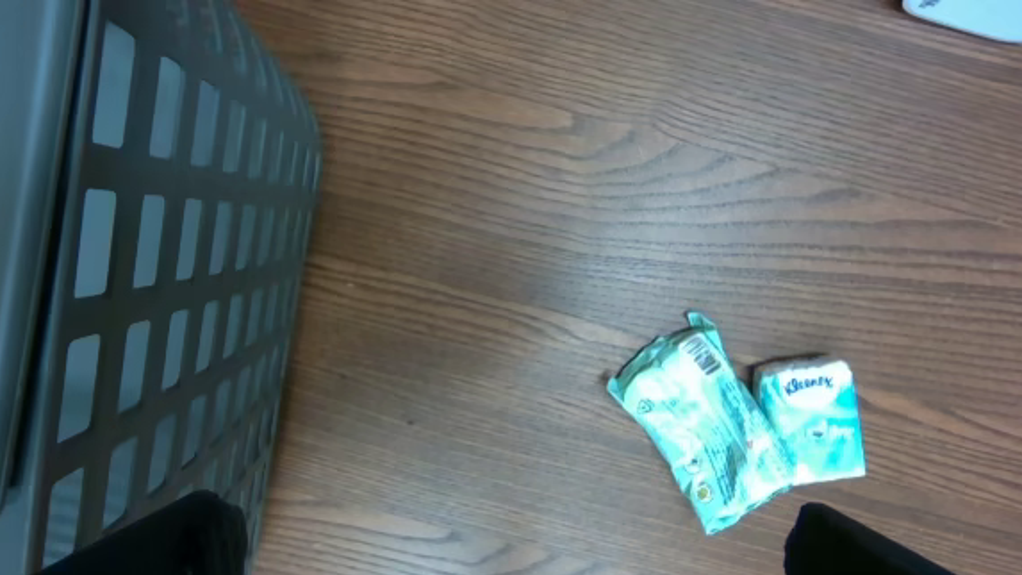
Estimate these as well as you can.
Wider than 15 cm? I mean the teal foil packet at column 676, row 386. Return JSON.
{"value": false}
